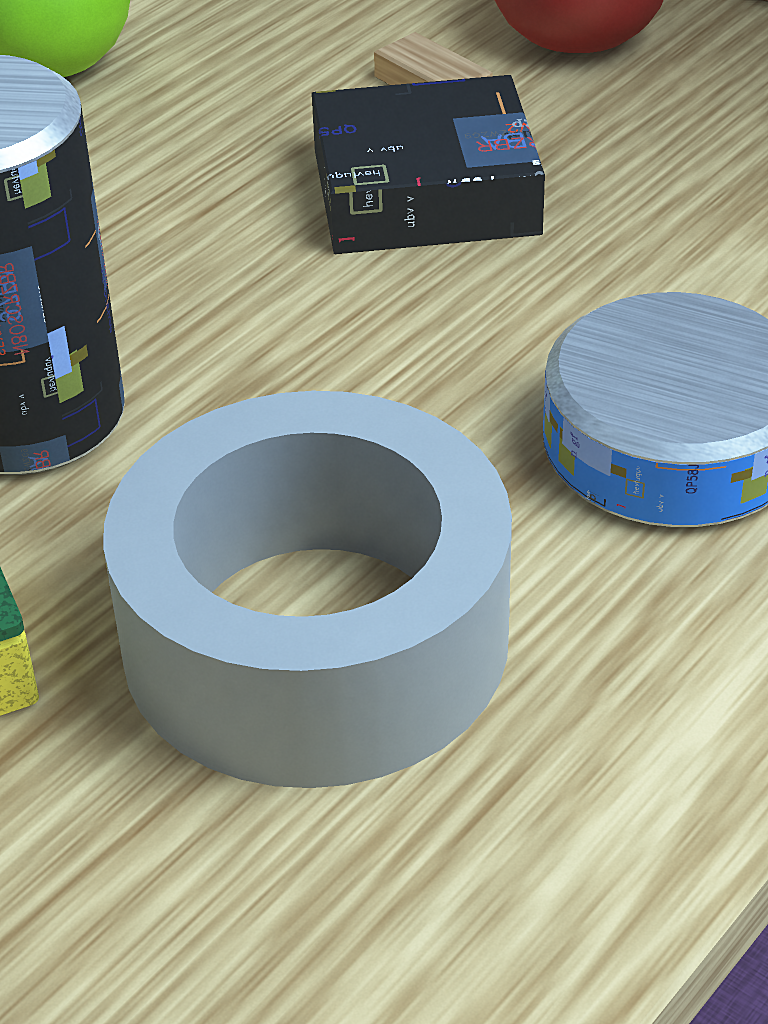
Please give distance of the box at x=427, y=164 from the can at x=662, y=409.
16.7 cm
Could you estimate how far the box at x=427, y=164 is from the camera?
72.2 cm
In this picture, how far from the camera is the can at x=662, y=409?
60.4 cm
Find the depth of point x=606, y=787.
54.0 cm
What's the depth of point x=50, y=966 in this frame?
50.2 cm
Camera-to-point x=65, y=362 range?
61.5 cm
